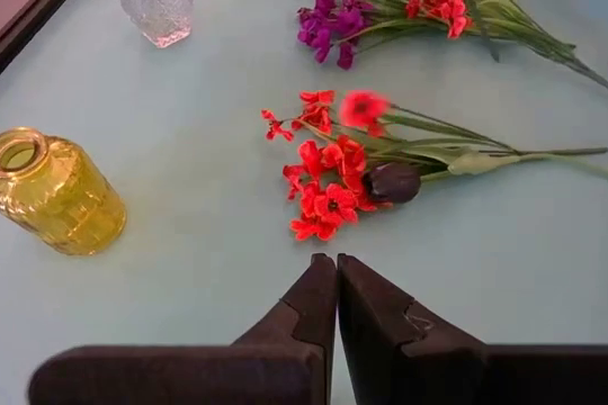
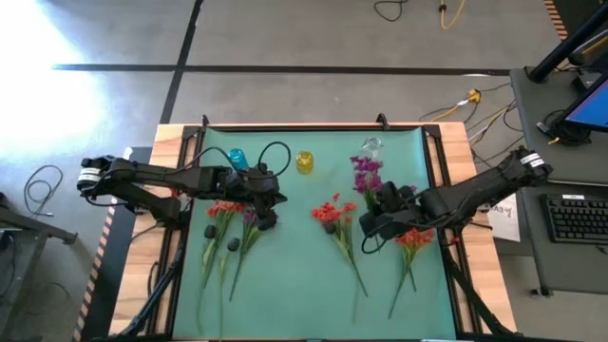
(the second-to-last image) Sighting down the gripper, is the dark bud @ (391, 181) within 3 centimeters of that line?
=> no
